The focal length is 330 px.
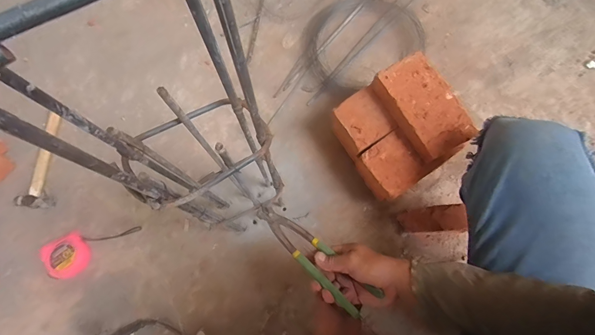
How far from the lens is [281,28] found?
0.861 metres

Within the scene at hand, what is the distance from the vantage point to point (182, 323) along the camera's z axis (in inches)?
27.38

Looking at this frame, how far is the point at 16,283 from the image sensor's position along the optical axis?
682 millimetres

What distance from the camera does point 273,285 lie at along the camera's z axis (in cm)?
72.0

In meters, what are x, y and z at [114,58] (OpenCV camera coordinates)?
(-0.477, -0.283, 0.834)

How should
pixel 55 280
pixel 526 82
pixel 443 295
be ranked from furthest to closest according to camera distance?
pixel 526 82
pixel 55 280
pixel 443 295

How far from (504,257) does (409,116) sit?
276 millimetres

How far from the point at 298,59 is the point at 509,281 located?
25.87 inches

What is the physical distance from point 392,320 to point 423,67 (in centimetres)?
52.2

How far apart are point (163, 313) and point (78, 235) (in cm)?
25.6

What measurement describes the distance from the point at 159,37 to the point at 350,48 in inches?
19.49

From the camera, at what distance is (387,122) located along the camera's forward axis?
2.143 ft

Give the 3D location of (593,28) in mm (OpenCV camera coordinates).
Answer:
(784, -371, 887)

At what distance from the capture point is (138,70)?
81.4 centimetres

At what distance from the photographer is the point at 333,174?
2.586 feet

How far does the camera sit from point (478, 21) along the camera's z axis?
0.885 m

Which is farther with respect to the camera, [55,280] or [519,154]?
[55,280]

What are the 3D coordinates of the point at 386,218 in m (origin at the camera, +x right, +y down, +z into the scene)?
(0.201, 0.116, 0.755)

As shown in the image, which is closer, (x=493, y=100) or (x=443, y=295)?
(x=443, y=295)

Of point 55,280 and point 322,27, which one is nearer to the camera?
point 55,280

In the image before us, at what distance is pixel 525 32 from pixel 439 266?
2.564 ft

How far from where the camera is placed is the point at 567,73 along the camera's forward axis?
0.861 meters

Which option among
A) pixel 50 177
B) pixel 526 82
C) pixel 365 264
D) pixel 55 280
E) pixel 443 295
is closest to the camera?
pixel 443 295
